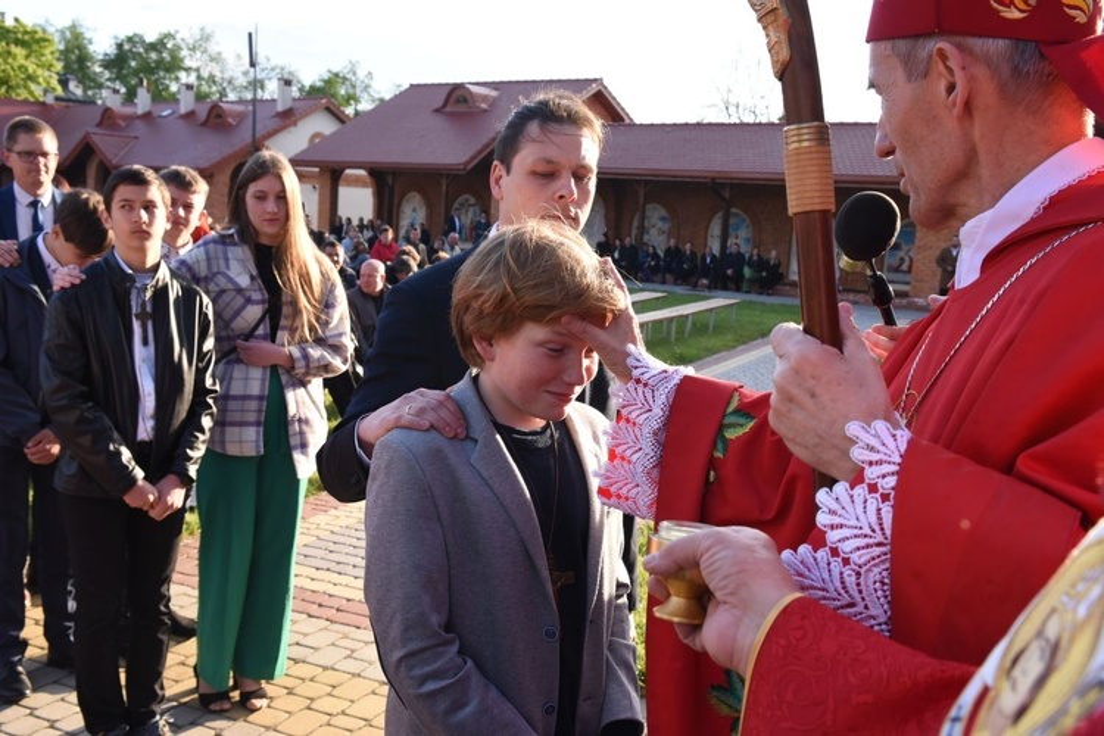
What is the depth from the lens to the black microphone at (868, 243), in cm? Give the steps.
Opposite edges: (889, 197), (884, 324)
Real size across the view ≈ 29.1 cm
Size in the image = √((889 − 884)² + (324 − 197)²) = 127 px
Focal length ≈ 980 px
Distance = focal length × real size ÷ size in the image = 980 × 29.1 ÷ 127 = 224.6 cm
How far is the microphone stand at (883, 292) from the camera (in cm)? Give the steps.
Opposite edges: (869, 258), (892, 327)
Real size across the view ≈ 16.6 cm
Size in the image = √((892 − 869)² + (327 − 258)²) = 73 px
Distance = focal length × real size ÷ size in the image = 980 × 16.6 ÷ 73 = 222.8 cm
